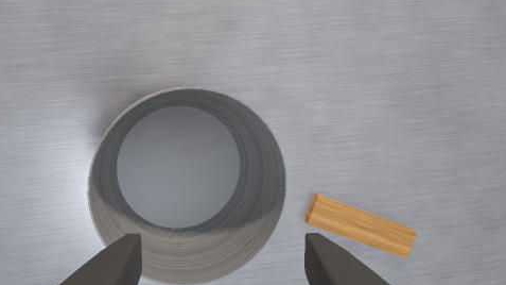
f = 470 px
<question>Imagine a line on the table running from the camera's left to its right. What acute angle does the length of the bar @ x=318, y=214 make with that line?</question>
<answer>22°</answer>
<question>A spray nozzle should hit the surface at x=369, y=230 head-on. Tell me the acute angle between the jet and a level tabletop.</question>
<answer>90°</answer>
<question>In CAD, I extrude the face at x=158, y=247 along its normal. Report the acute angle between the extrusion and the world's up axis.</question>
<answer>72°</answer>
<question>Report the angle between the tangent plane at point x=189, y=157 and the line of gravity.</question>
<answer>90°</answer>
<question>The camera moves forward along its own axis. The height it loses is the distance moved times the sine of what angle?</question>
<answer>73°</answer>
